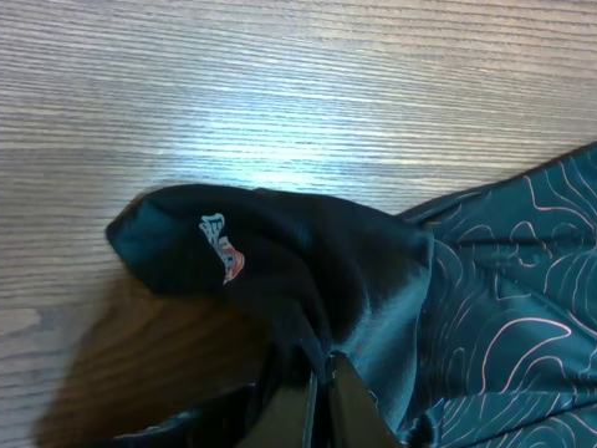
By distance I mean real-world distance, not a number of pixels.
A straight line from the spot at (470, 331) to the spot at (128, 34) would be thirty-one centimetres long.
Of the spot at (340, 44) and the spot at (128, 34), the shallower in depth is the spot at (128, 34).
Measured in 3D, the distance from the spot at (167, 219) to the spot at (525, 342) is twenty-nine centimetres.
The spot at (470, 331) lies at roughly thirty centimetres from the camera.
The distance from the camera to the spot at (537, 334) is thirty-two centimetres.
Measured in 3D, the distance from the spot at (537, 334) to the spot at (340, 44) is twenty-seven centimetres.
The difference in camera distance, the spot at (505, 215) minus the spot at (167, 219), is eight centimetres.
